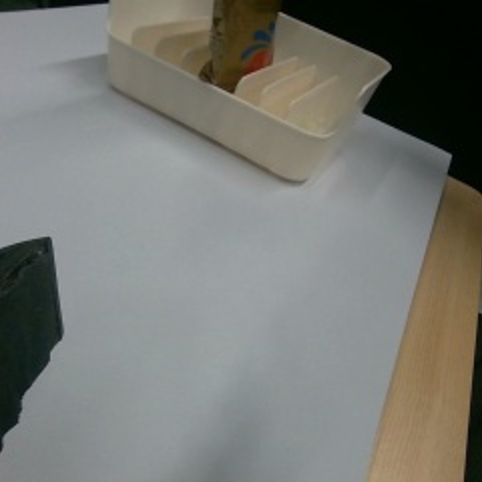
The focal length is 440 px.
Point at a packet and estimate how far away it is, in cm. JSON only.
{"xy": [239, 55], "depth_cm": 35.2}
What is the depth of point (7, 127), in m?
0.315
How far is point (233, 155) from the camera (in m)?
0.379
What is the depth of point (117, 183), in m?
0.301
